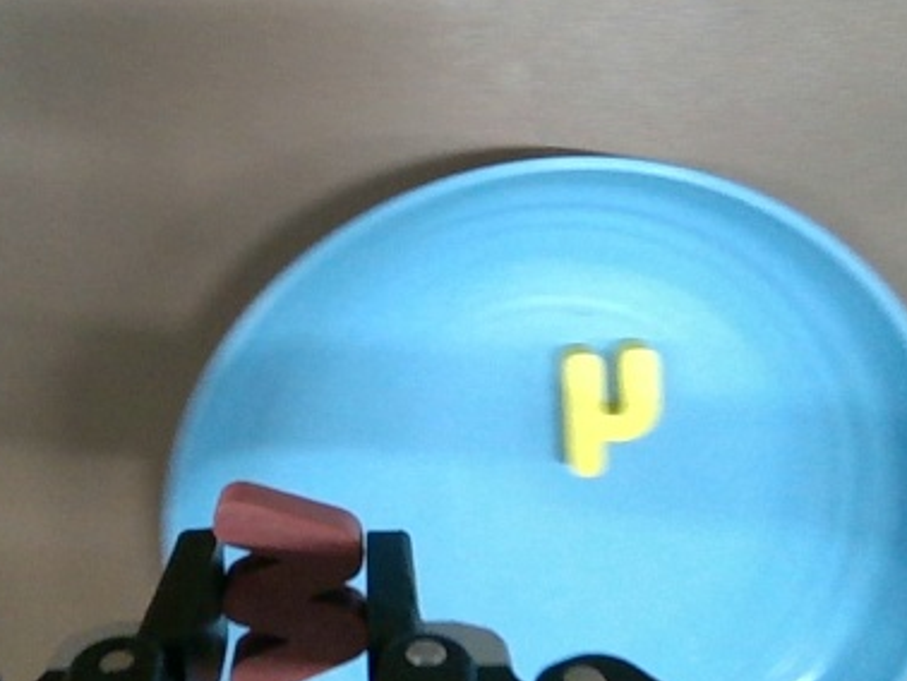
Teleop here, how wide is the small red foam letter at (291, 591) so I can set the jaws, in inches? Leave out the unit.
0.8
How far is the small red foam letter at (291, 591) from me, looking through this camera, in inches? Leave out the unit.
5.7
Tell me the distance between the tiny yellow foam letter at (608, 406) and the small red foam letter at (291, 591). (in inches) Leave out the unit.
4.7
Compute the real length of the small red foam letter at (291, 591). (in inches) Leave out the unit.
1.2
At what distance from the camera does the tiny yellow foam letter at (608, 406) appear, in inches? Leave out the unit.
9.3
